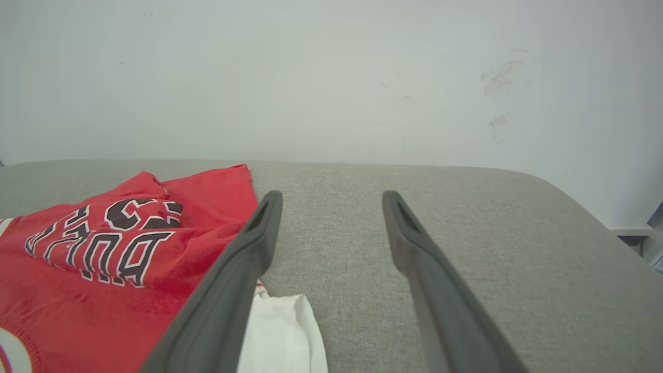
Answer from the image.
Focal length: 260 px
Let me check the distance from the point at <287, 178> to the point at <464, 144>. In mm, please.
about 450 millimeters
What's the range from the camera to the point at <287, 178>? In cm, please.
about 38.0 centimeters
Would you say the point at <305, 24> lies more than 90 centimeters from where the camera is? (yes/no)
no
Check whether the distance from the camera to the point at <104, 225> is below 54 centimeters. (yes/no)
yes
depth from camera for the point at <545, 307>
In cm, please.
about 20.1 centimeters
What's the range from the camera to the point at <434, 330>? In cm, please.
about 6.3 centimeters
